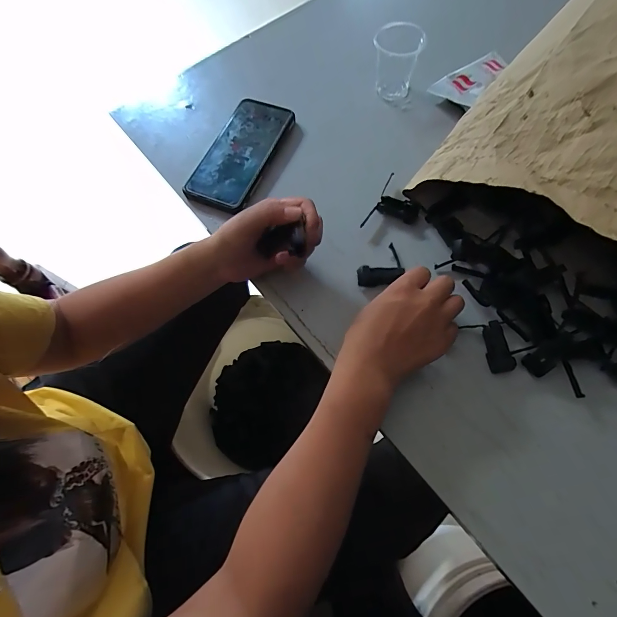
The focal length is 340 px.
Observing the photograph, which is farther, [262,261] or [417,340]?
[262,261]

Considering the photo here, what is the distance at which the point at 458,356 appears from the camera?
33.9 cm

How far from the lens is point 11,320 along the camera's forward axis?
28.8cm

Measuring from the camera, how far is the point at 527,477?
30.9 centimetres

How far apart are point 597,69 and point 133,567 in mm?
643

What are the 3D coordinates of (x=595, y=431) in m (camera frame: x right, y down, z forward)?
(0.262, 0.112, 0.313)

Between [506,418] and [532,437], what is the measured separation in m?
0.027

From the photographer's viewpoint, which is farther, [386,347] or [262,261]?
[262,261]

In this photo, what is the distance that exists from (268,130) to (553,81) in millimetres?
315

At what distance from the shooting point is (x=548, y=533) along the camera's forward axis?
0.287 m

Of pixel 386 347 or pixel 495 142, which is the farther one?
pixel 495 142

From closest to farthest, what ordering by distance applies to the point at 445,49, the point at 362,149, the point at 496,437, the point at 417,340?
the point at 417,340
the point at 496,437
the point at 362,149
the point at 445,49

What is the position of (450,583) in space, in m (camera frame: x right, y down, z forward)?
(0.202, 0.392, 0.490)

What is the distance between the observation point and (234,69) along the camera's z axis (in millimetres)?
640

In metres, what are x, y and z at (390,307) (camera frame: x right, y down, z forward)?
(0.069, -0.001, 0.290)

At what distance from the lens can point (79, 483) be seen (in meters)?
0.276

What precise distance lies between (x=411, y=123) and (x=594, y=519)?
485mm

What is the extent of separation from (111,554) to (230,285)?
1.338ft

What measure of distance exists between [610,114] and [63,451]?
56.2 cm

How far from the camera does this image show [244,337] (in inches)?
29.85

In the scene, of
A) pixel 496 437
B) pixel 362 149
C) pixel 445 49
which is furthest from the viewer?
pixel 445 49

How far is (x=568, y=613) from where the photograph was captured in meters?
0.264

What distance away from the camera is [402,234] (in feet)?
1.292
